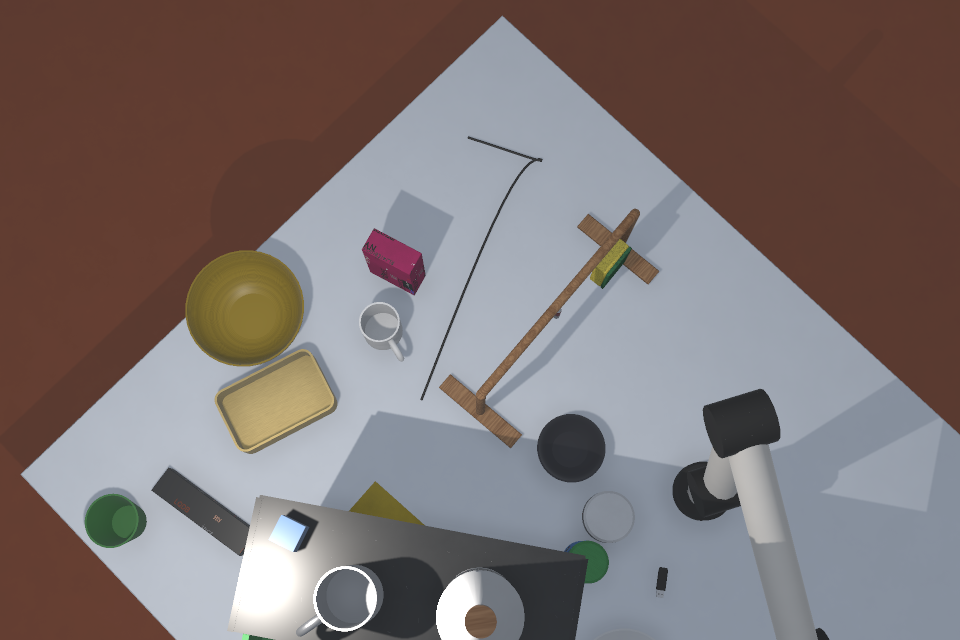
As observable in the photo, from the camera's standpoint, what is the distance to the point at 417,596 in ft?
4.59

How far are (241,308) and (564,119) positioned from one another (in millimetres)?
661

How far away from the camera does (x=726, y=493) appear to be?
1.76 meters

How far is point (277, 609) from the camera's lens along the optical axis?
1396 millimetres

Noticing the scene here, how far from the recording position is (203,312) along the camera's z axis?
6.578ft

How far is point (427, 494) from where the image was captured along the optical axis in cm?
198.0

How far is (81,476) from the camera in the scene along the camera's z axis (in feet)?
6.51

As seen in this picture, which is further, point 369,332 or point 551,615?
point 369,332

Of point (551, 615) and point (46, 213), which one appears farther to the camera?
point (46, 213)

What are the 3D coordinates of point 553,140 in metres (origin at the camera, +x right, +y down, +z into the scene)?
(0.131, -0.320, 2.098)

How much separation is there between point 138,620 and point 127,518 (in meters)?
0.71

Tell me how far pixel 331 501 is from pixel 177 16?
143.3cm

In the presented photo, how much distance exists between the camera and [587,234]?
6.747ft

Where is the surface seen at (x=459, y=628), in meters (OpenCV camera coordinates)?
(-0.020, 0.295, 1.127)

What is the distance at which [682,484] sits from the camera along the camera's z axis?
1.95 meters

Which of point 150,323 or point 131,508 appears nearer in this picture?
point 131,508

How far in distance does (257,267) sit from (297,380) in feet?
0.67

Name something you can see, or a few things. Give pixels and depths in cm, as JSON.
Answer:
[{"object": "box", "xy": [203, 510], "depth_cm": 193.7}]
